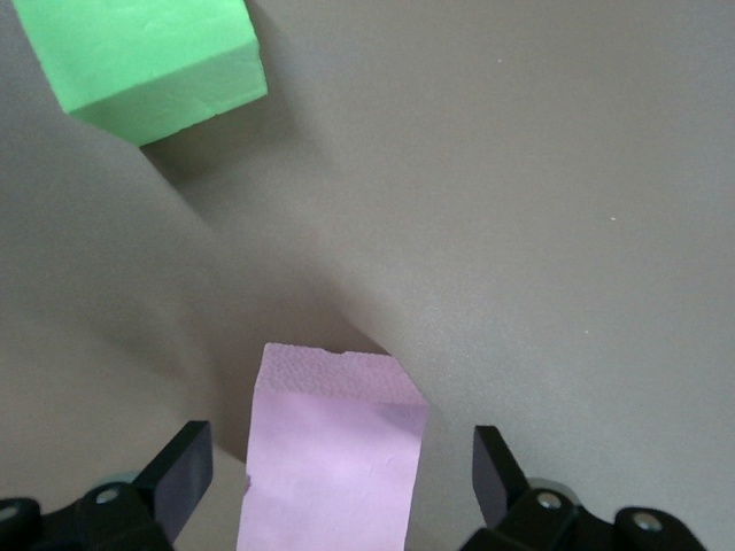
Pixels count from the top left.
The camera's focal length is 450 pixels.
the point at 345,439 distance from lens - 14.9 centimetres
the point at 686,164 depth (from camera) - 22.3 centimetres
range the point at 345,439 to the point at 679,294 - 19.5 centimetres
